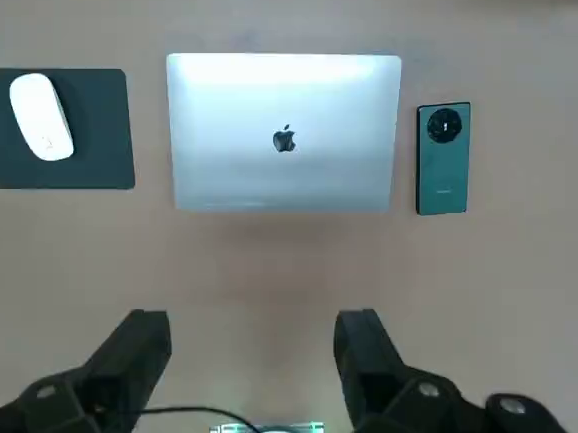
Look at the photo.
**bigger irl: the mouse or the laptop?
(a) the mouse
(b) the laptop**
(b)

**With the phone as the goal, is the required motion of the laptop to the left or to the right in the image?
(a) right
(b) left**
(a)

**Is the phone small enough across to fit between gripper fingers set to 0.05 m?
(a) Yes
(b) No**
(b)

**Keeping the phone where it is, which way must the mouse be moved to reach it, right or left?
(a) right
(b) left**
(a)

